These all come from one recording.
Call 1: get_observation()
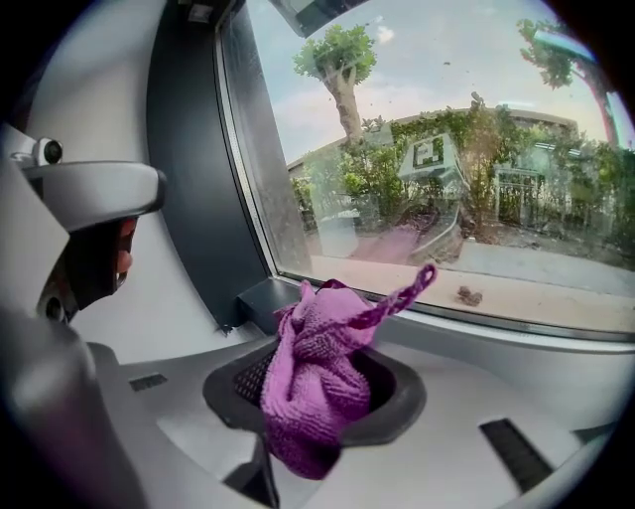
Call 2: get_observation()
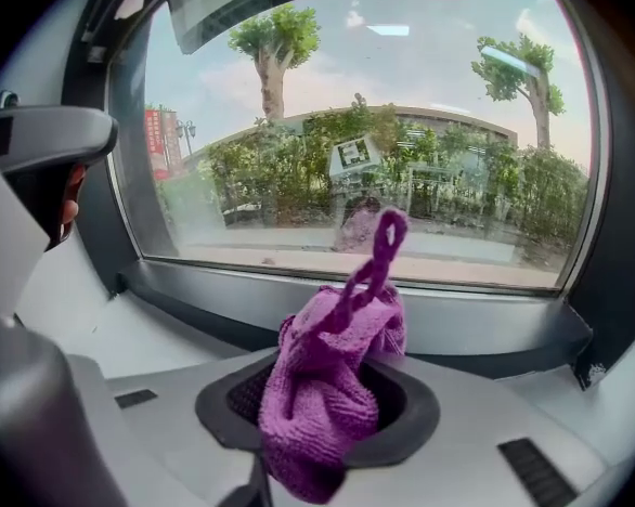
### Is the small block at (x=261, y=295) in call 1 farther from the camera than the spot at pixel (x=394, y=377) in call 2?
Yep

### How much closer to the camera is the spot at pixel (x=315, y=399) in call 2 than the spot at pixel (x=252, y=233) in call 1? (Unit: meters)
0.168 meters

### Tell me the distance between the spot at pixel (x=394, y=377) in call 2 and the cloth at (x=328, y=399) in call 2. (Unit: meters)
About 0.033 meters

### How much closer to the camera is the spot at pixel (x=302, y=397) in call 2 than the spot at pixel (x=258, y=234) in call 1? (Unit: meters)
0.174 meters

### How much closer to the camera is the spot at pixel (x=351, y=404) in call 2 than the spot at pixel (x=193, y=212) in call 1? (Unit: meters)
0.108 meters

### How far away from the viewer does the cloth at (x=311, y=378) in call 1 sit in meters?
About 0.065 meters

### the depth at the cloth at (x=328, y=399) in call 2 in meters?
About 0.060 meters

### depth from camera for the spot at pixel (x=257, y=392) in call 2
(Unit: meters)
About 0.065 meters

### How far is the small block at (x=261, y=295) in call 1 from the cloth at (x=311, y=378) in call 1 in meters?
About 0.176 meters

